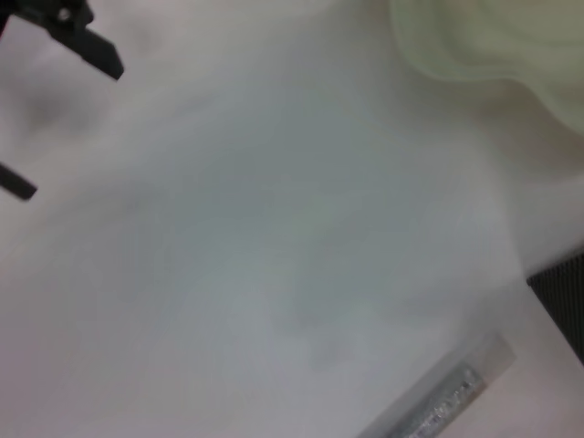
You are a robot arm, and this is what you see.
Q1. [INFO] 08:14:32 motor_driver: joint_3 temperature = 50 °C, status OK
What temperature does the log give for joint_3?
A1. The log gives 50 °C for joint_3.

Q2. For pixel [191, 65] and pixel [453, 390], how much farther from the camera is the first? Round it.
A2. 0.06 meters.

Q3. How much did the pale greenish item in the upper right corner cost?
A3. The photo can't tell us what it cost.

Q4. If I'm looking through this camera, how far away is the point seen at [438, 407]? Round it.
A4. 0.24 meters.

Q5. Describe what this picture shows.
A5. A blurry view of a pale white surface with a light greenish curved item at the upper right, a black textured item at the right edge, a clear and grey elongated item at the bottom, and dark gripper-like parts at the upper left.

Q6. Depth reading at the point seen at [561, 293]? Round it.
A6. 0.24 meters.

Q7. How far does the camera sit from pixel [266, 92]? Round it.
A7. 0.29 meters.

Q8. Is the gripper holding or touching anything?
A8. No, nothing can be seen between the dark gripper tips at the left edge.

